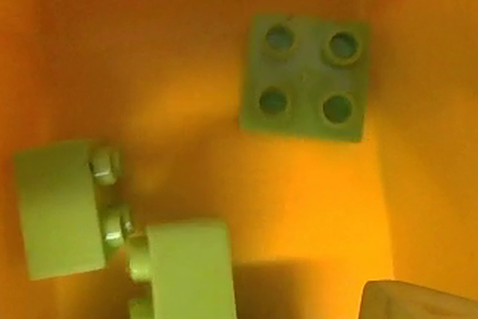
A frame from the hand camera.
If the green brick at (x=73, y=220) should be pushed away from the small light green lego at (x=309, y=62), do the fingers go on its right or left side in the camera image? right
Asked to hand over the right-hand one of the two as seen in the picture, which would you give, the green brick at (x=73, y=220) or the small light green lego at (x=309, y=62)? the small light green lego
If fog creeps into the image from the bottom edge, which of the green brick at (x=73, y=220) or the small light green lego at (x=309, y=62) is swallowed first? the green brick
